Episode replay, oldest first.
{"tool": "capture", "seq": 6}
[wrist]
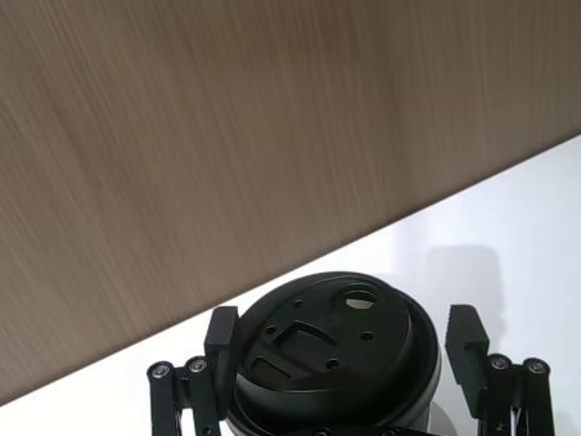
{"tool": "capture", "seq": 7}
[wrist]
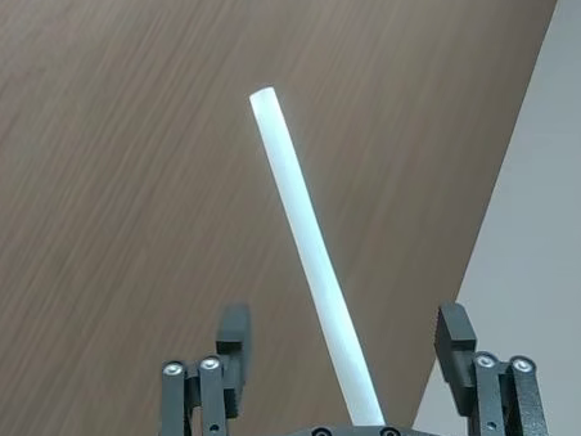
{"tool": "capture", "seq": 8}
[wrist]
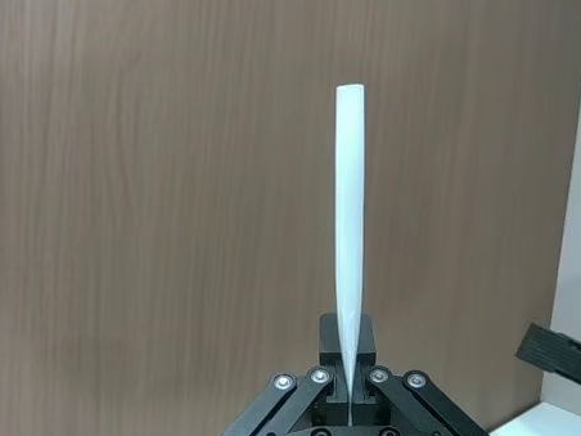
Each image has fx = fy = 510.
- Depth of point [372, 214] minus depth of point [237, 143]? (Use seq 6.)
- Roughly 72 millimeters
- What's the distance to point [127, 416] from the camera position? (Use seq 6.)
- Roughly 339 millimeters
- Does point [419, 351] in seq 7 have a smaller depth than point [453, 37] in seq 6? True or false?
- False
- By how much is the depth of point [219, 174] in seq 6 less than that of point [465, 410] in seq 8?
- 241 millimeters
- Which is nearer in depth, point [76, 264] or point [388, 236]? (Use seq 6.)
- Point [76, 264]
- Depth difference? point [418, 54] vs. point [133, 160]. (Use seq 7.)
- Roughly 228 millimeters
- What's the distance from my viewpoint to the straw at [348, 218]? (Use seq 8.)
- Roughly 151 millimeters
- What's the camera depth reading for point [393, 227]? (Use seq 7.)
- Roughly 573 millimeters
